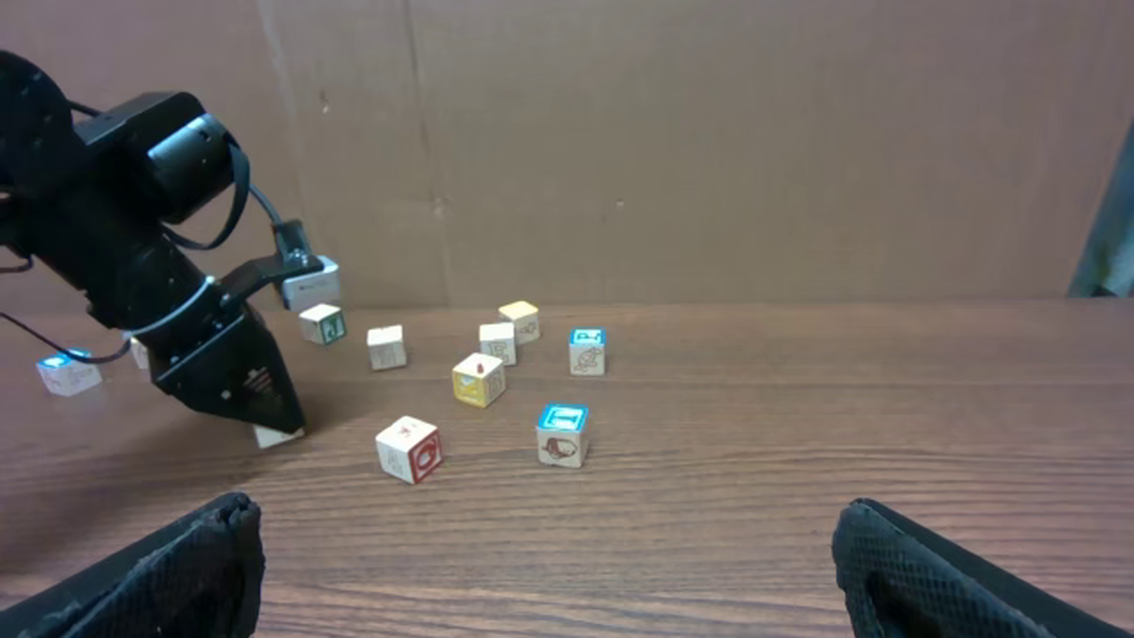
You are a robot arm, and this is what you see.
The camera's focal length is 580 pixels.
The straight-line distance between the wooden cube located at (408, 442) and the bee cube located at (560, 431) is 10.1cm.
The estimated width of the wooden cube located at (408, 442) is 4.7cm.
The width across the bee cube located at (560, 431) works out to 3.3cm.
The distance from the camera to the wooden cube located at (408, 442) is 37.8cm.
